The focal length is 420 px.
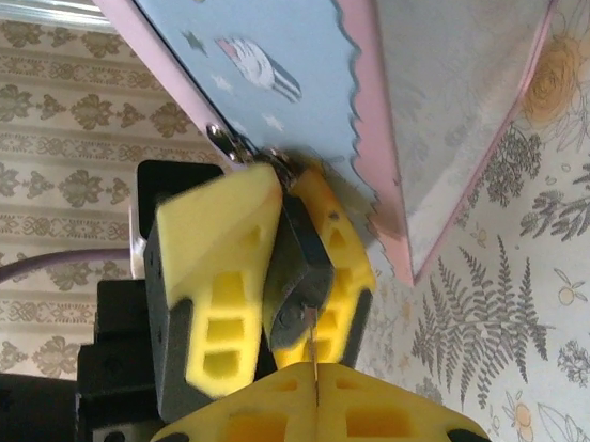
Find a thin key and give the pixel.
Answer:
(314, 350)

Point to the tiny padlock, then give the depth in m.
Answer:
[296,270], 0.099 m

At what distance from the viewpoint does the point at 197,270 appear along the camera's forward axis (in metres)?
0.100

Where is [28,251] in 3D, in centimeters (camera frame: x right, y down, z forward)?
(-43.8, 5.0, 69.6)

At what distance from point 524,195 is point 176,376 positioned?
7.47 inches

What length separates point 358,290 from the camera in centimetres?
12.3

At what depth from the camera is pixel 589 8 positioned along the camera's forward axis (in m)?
0.178

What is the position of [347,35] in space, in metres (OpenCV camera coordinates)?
(0.008, -0.028, 0.062)

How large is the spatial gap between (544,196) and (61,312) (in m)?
0.719

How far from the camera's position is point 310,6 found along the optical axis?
0.061m

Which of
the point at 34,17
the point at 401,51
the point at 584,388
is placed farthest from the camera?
the point at 34,17

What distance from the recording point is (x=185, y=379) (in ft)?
0.366

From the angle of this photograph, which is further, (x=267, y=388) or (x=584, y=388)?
(x=584, y=388)

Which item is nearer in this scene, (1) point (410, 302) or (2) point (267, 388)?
(2) point (267, 388)

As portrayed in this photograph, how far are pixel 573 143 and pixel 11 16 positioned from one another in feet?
3.007

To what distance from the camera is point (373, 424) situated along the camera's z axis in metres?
0.072

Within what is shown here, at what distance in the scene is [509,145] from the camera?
22.7 cm

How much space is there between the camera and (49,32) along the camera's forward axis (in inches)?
30.26
